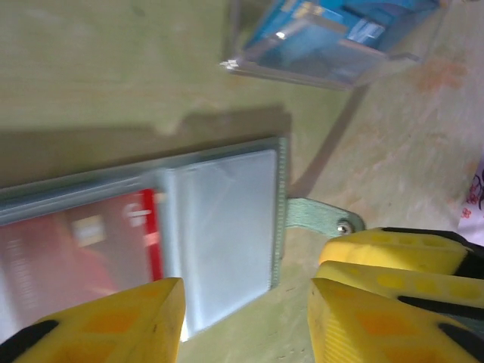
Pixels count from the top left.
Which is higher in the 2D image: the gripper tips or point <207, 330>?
the gripper tips

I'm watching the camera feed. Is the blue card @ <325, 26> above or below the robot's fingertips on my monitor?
above

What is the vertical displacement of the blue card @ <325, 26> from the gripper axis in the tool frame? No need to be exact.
up: 69 mm

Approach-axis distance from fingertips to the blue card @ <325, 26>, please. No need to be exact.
~55 mm

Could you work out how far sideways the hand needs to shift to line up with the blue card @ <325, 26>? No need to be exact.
right: 29 mm

